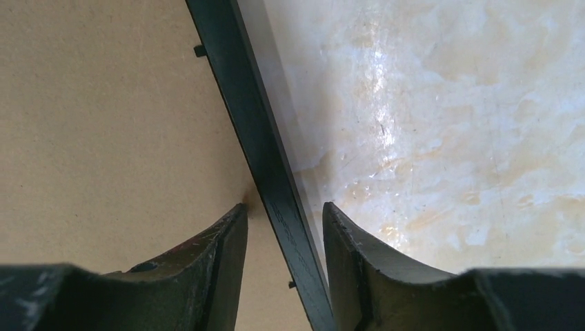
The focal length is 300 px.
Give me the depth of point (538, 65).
12.7 centimeters
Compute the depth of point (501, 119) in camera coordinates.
13.8 centimeters
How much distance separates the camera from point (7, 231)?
16.5 centimeters
